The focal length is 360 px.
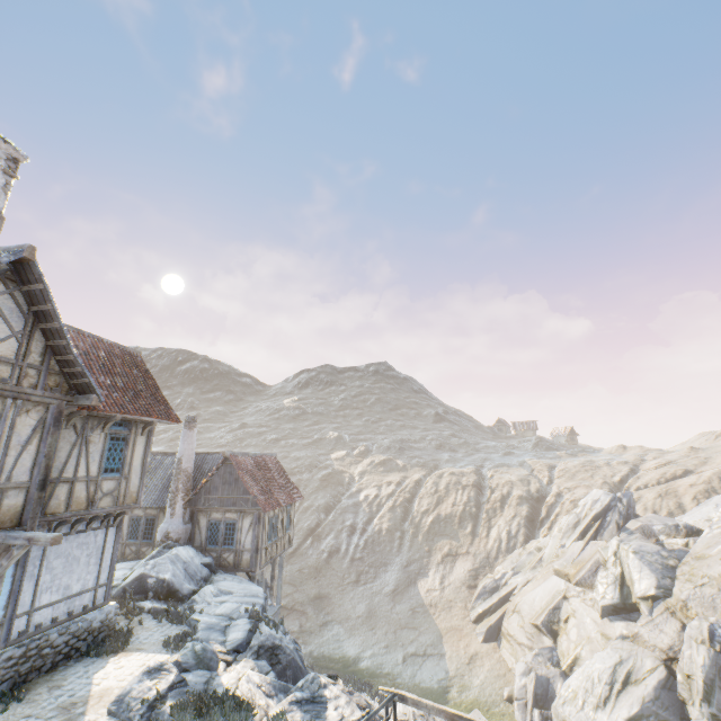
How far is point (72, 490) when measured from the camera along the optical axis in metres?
10.3

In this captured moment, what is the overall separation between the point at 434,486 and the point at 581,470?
21.9 metres

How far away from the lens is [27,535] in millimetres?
7254

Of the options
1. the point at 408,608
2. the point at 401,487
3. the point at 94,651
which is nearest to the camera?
the point at 94,651

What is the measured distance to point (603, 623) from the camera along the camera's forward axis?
2284 cm

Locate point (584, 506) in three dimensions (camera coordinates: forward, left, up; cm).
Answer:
(3316, -2057, -1342)

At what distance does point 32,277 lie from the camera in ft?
26.5

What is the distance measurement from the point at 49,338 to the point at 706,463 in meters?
63.7

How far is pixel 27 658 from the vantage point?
369 inches

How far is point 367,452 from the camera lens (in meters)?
73.9

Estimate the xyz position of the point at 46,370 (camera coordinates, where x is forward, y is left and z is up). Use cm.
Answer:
(866, 754, -23)

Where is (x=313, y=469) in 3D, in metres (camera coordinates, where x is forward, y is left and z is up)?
(65.06, 8.44, -19.62)

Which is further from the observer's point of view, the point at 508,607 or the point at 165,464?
the point at 508,607

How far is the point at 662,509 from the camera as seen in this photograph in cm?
3616

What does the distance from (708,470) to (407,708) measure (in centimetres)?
5276

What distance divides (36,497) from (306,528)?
139ft

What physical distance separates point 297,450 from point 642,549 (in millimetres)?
59633

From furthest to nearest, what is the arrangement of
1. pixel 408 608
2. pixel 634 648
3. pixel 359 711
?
pixel 408 608 > pixel 634 648 > pixel 359 711

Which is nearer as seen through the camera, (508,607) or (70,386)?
(70,386)

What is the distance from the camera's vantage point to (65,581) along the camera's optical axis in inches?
418

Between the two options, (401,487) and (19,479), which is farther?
(401,487)

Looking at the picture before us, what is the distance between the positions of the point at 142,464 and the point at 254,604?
6.68 meters

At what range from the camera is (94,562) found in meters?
11.5
